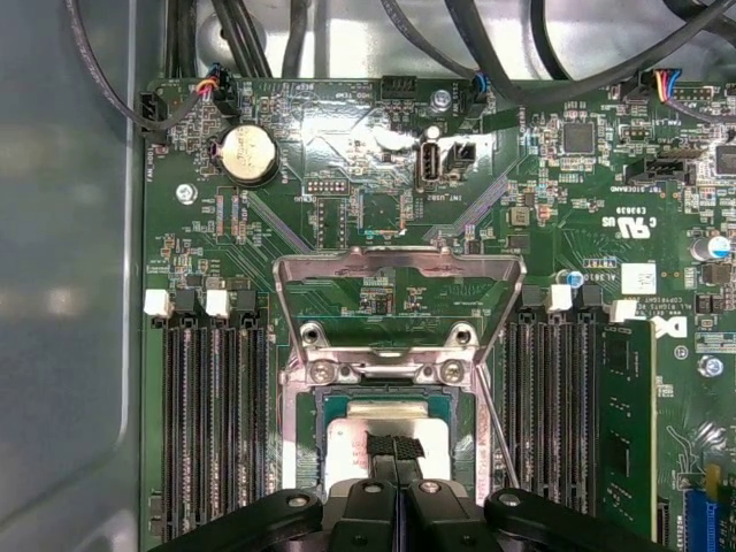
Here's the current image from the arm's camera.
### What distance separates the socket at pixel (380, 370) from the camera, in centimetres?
Looks like 16.4 cm.

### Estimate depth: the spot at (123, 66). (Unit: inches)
6.3 in from the camera.

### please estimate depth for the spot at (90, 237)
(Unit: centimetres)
14.2 cm or so.

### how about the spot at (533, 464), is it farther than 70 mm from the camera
Yes.

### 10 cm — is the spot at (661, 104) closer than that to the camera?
No.

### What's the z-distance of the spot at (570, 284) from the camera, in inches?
I'd say 6.4 in.

